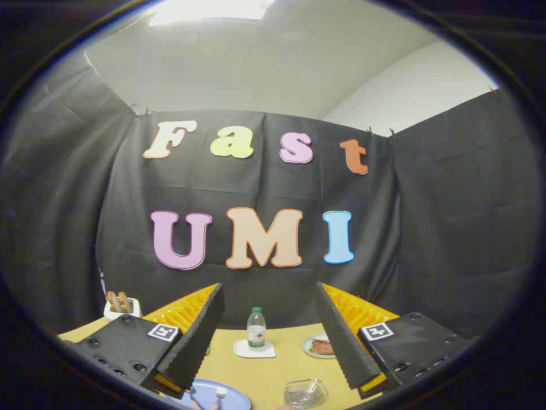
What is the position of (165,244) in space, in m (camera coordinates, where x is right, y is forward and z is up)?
(-0.500, 0.747, -0.205)

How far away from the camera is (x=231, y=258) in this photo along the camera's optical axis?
2.549 feet

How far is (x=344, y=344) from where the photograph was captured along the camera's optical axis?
63 mm

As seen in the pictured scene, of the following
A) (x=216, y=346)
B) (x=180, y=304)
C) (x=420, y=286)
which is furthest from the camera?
(x=420, y=286)

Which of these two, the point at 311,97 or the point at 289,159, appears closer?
the point at 289,159

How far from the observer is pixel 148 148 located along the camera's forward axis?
86.3 centimetres

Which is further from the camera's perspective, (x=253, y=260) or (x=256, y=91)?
(x=256, y=91)

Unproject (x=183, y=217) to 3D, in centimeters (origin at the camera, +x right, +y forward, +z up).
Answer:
(-41.4, 79.7, -6.2)

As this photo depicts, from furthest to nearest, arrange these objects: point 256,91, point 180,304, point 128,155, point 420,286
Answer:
point 256,91 → point 128,155 → point 420,286 → point 180,304

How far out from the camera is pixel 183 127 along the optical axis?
0.929 metres

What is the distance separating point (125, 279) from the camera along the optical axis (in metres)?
0.652

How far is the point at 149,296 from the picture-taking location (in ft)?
2.147

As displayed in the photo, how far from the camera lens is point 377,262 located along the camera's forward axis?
851 millimetres

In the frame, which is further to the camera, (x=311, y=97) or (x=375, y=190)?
(x=311, y=97)

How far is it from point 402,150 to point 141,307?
184.9 centimetres

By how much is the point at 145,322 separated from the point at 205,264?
76.9 cm

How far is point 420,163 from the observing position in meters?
0.809

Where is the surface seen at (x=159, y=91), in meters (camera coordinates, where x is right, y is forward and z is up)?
(-1.389, 1.529, 1.622)

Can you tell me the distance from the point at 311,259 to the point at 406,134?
1091 mm

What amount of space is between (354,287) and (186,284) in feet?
2.689

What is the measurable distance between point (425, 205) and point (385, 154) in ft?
1.636

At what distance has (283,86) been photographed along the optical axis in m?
1.677

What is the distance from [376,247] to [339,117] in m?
1.775
